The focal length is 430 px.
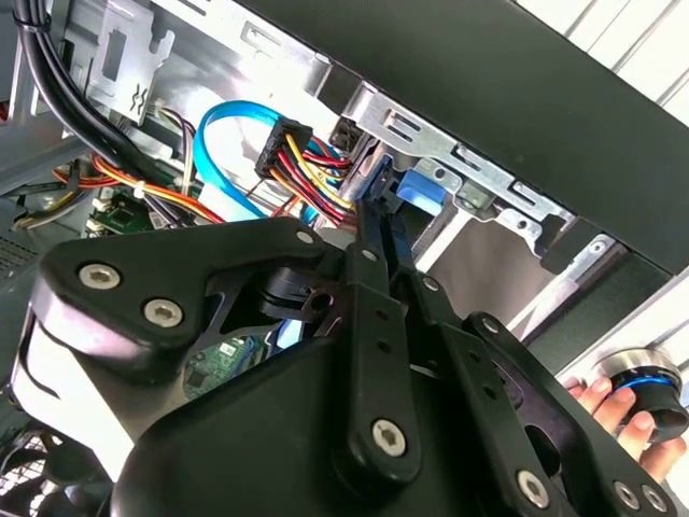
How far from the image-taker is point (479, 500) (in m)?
0.068

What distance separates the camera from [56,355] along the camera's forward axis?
0.070 metres

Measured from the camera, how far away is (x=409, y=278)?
12.8cm

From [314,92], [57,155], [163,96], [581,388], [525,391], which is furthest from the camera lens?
[581,388]

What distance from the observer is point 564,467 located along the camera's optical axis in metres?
0.090

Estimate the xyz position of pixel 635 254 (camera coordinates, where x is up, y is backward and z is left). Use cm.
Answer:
(0.0, -13.6, -9.5)

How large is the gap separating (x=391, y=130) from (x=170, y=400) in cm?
9.6

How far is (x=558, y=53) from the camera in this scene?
11.0cm

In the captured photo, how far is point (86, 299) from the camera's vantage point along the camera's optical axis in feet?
0.214

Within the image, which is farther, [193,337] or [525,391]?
[525,391]

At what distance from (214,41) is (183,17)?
17.6cm

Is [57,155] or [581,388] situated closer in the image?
[57,155]

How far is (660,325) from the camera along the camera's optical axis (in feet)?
1.158

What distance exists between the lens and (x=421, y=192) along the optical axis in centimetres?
14.5

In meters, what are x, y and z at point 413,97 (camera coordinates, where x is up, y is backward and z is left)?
(0.045, -0.119, -0.020)

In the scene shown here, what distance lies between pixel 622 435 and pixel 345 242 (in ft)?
1.114

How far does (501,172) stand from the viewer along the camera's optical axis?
0.131 meters

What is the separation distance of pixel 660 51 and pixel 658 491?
11.08 inches

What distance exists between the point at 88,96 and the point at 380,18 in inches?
8.13

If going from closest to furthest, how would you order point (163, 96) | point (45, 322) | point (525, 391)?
point (45, 322) < point (525, 391) < point (163, 96)

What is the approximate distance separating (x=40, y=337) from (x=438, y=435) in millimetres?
72

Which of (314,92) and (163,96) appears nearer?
(314,92)

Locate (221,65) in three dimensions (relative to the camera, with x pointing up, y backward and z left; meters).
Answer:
(0.127, -0.281, 0.081)
